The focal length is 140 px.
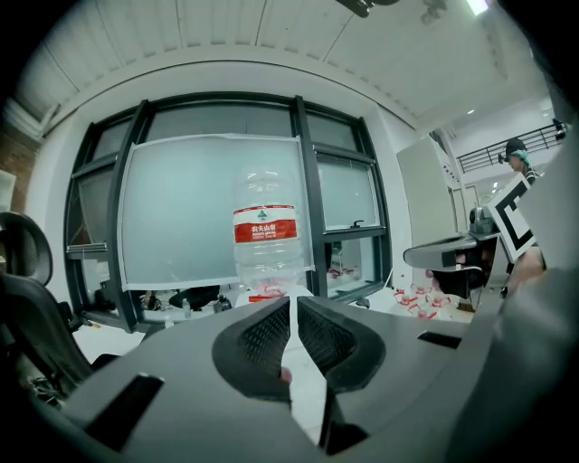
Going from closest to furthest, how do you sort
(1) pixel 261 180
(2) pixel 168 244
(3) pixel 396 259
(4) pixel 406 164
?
(1) pixel 261 180 < (2) pixel 168 244 < (4) pixel 406 164 < (3) pixel 396 259

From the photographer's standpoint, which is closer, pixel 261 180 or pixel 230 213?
pixel 261 180

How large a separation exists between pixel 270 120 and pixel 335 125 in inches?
32.48

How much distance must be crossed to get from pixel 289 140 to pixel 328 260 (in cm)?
124.3

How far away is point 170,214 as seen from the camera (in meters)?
0.824

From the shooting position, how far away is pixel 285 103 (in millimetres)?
1199

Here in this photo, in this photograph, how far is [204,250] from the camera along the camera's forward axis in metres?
0.891

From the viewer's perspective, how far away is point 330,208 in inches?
47.47

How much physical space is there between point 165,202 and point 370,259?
6.956 feet

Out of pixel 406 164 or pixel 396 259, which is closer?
pixel 406 164

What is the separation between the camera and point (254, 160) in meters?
1.044

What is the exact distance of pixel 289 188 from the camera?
17.14 inches

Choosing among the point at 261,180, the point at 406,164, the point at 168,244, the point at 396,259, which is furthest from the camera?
the point at 396,259

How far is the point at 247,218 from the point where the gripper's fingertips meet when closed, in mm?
313

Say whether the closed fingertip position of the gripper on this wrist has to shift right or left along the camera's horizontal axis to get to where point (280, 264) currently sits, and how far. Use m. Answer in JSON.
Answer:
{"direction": "left", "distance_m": 0.039}

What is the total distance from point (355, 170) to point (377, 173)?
0.999 feet

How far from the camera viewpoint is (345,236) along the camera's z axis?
1160mm

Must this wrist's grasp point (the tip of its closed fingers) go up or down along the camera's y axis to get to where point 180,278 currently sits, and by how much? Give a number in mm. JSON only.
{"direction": "down", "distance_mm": 296}

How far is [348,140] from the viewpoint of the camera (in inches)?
58.31

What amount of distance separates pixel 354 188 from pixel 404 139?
3.859 ft

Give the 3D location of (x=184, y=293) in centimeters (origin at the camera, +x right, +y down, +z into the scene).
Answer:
(-124.8, 73.5, 128.2)

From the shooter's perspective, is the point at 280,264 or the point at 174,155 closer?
the point at 280,264

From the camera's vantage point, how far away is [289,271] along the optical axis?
42.8 cm

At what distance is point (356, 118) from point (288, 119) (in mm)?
998

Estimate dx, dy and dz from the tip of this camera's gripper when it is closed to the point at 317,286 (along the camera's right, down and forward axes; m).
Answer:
(0.210, 0.396, 0.941)

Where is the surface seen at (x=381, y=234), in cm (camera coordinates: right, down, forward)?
(97.5, 4.3, 132.7)

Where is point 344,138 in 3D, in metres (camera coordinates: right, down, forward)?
(0.662, -1.147, 1.459)
